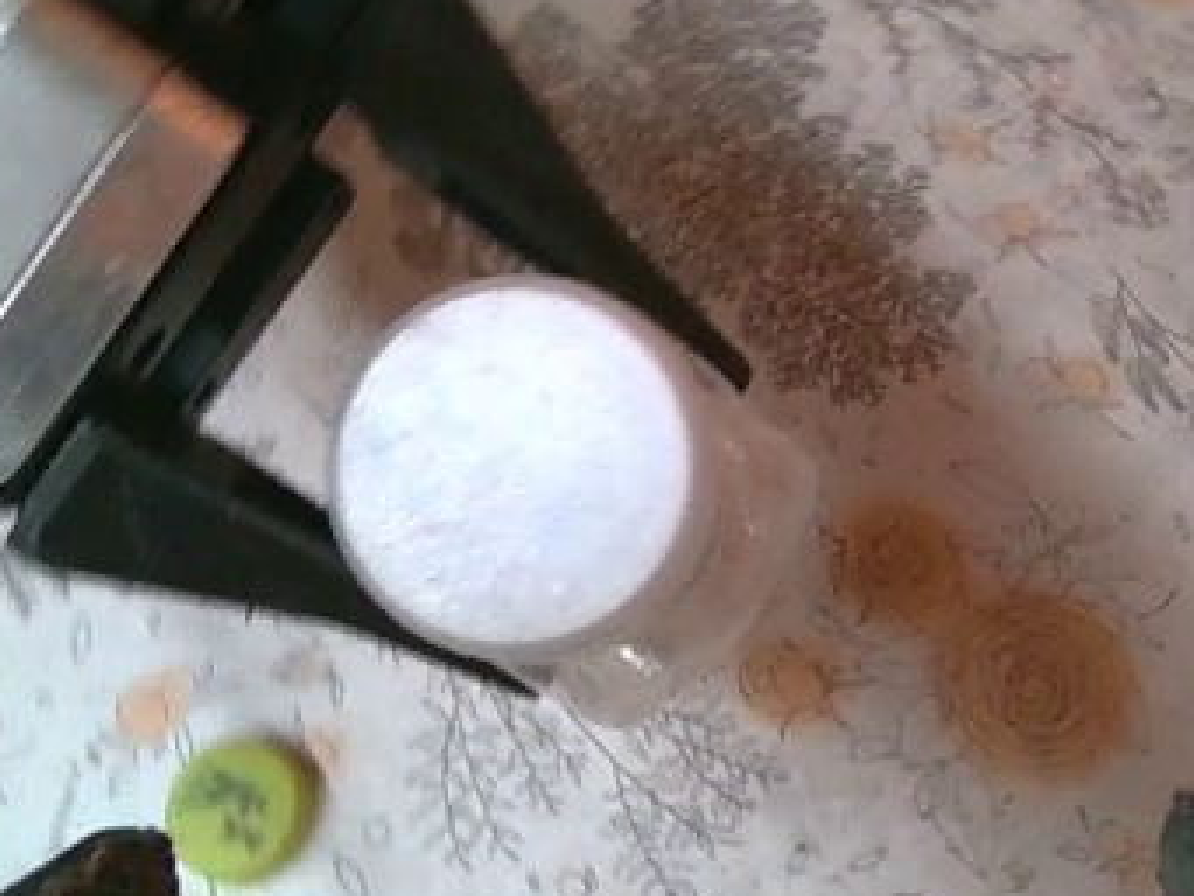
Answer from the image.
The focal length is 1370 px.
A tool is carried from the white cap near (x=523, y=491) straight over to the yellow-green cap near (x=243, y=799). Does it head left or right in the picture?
left
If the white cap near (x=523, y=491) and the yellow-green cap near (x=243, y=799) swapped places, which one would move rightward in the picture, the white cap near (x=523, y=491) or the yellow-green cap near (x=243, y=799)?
the yellow-green cap
